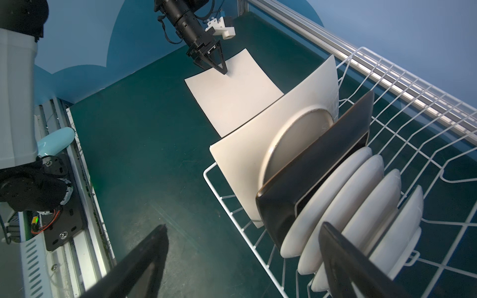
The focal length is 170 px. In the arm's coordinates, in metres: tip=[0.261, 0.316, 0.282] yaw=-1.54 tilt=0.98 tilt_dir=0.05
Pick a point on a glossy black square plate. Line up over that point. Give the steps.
Glossy black square plate: at (309, 175)
Spot straight below the gripper: (242, 234)
Offset right in the image: about 0.075 m
Offset up in the image: about 0.051 m
Image right, in the arm's axes = (cos(yaw), sin(yaw)) = (cos(-1.54), sin(-1.54)) = (0.031, -1.000)
Image up, in the arm's axes = (-sin(yaw), cos(yaw)) = (1.000, 0.031)
Move = offset right * image right + offset up * image up = 0.075 * (0.031, -1.000) + 0.051 * (1.000, 0.031) = (0.053, -0.073) m
New position = tip + move = (0.261, 0.316) + (0.053, -0.073) = (0.314, 0.243) m
Length of the move = sqrt(0.053^2 + (-0.073)^2) = 0.090 m
Lined up before the move (within 0.02 m)? 0.090 >= 0.02, so no
